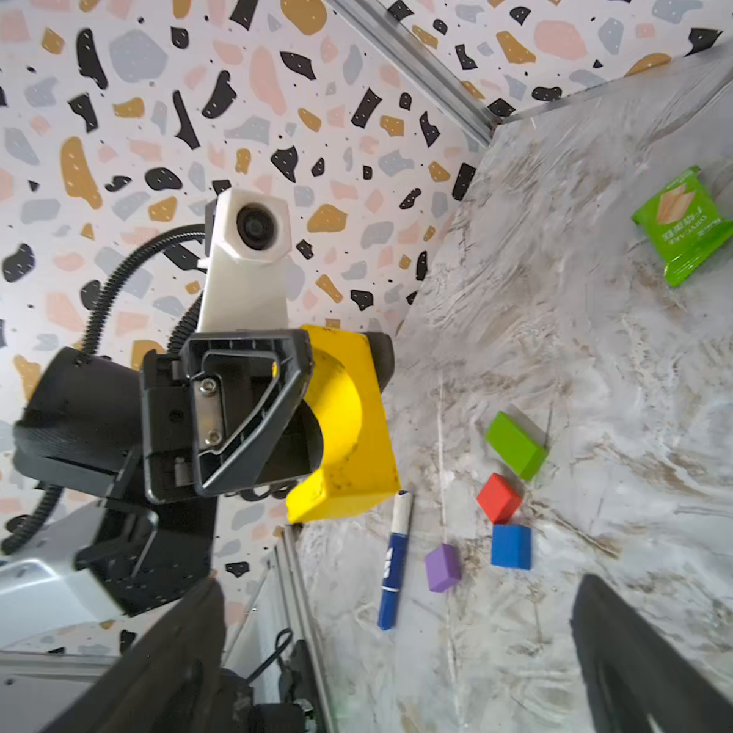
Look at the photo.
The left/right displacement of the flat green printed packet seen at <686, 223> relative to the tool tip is 8in to the right.
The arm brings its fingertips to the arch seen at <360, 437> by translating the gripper 0in to the left, 0in up and 2in forward.
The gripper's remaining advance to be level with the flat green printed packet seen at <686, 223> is 10in.
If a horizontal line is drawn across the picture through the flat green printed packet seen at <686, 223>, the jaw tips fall below it.
